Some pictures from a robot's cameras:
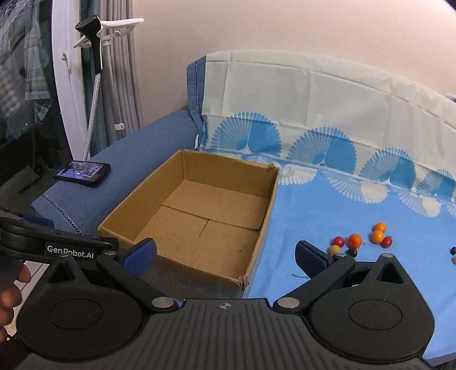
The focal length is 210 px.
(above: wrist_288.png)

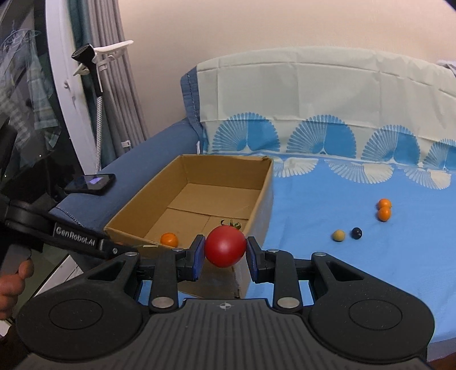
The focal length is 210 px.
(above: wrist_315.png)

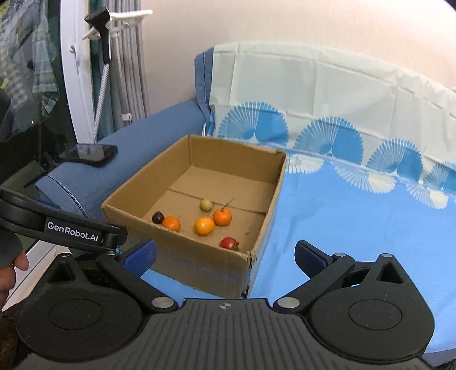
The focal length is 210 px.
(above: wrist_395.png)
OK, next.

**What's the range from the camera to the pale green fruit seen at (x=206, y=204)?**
0.48 m

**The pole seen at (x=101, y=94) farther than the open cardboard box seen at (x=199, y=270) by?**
0.39 m

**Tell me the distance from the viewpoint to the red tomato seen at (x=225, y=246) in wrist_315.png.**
0.13 m

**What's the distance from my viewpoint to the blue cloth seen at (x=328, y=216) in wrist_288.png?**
0.55 m

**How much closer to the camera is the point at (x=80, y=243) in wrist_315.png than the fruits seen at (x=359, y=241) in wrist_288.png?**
0.31 m

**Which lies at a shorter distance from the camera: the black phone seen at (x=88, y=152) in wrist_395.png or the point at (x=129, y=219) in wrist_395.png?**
the point at (x=129, y=219) in wrist_395.png

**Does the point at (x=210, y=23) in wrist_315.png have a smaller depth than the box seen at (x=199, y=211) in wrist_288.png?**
no

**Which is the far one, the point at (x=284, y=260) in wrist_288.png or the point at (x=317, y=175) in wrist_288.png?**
the point at (x=317, y=175) in wrist_288.png

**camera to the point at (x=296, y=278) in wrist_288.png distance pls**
0.40 m

